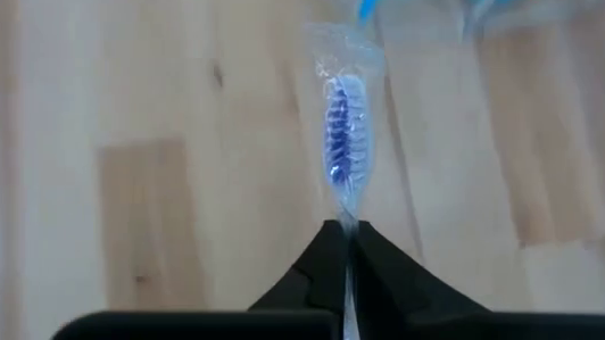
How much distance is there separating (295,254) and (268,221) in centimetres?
1.8

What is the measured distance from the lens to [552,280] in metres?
0.155

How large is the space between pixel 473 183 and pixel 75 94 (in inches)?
7.09

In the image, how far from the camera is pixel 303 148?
16.2cm

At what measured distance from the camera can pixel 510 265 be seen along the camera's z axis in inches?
6.13

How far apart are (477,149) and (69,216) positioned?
0.178 meters

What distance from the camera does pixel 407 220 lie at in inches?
6.22

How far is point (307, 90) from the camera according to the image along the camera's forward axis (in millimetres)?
166

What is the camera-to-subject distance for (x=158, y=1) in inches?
6.75

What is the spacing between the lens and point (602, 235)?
158 millimetres

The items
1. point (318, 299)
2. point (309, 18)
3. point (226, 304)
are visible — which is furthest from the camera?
point (309, 18)

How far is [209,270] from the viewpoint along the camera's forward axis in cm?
15.3

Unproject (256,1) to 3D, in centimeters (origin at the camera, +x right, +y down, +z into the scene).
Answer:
(-2.1, -7.8, 17.2)

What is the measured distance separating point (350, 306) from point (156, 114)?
0.120m

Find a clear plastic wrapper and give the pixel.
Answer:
[345, 139]

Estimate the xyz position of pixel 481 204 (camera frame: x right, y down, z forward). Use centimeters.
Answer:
(7.9, 1.5, 16.0)

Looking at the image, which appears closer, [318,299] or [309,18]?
[318,299]
